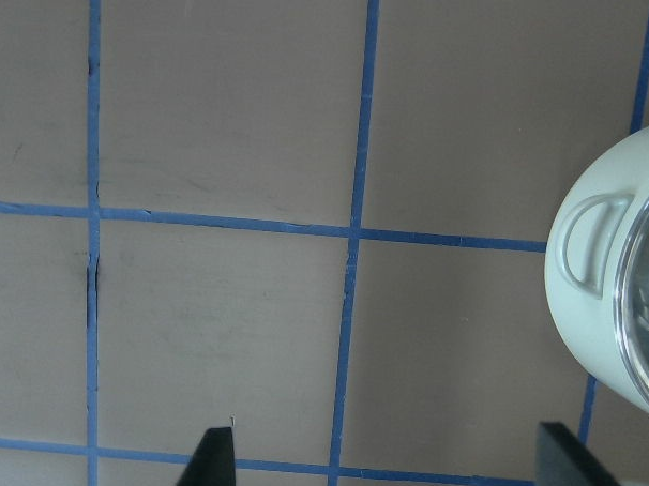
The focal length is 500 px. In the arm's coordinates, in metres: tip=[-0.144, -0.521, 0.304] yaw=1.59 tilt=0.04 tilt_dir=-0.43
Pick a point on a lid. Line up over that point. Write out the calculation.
Lid: at (647, 299)
Going straight down, the gripper lands at: (361, 274)
Error right in the picture ≈ 0.245 m
Error up in the picture ≈ -0.016 m
Picture right, in the arm's axes = (cos(yaw), sin(yaw)) = (cos(1.59), sin(1.59)) = (-0.019, 1.000)
Picture up, in the arm's axes = (-sin(yaw), cos(yaw)) = (-1.000, -0.019)
Move = error right · picture right + error up · picture up = 0.245 · (-0.019, 1.000) + (-0.016) · (-1.000, -0.019) = (0.011, 0.245) m
New position = tip + move = (-0.144, -0.521) + (0.011, 0.245) = (-0.133, -0.276) m
Distance to move = √(0.011² + 0.245²) = 0.245 m
Lined up before the move (within 0.02 m)? 0.245 ≥ 0.02, so no
